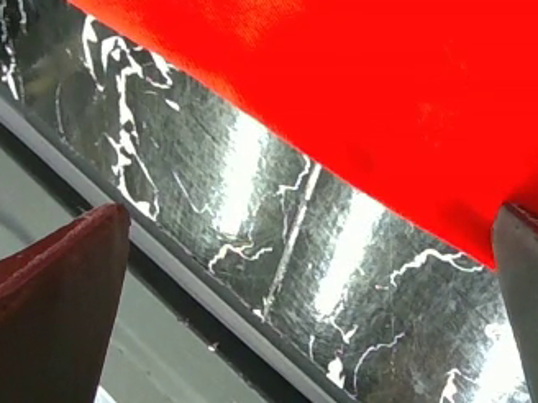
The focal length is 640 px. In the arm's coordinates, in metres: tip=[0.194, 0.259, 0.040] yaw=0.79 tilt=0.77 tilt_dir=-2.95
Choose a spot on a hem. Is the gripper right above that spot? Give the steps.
Hem: at (369, 177)
Spot straight below the gripper: (367, 177)
Gap right in the image ≈ 0.001 m
Gap up in the image ≈ 0.001 m
Image right, in the arm's axes = (cos(yaw), sin(yaw)) = (cos(0.79), sin(0.79)) = (0.704, 0.710)
Image up, in the arm's axes = (-sin(yaw), cos(yaw)) = (-0.710, 0.704)
Move = gap right · image right + gap up · image up = 0.001 · (0.704, 0.710) + 0.001 · (-0.710, 0.704) = (0.000, 0.001) m
Target = tip + move = (0.194, 0.259) + (0.000, 0.001) = (0.194, 0.260) m
Distance to move = √(0.000² + 0.001²) = 0.001 m
Lined up (within 0.02 m)? 0.001 < 0.02, so yes
